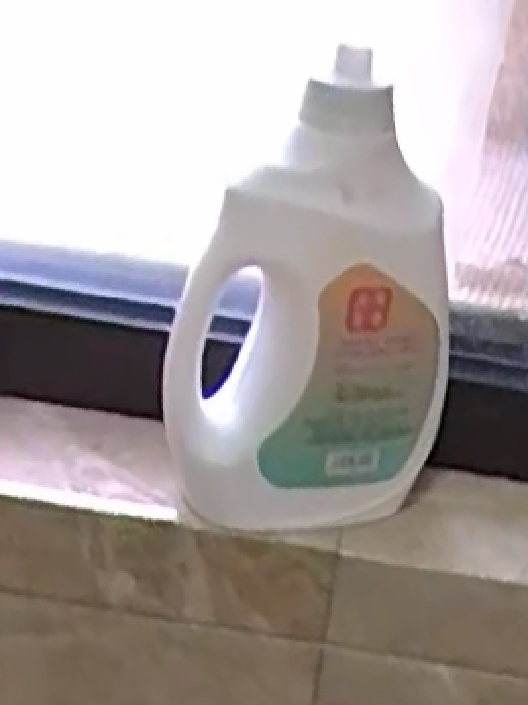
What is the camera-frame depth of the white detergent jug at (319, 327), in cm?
73.5
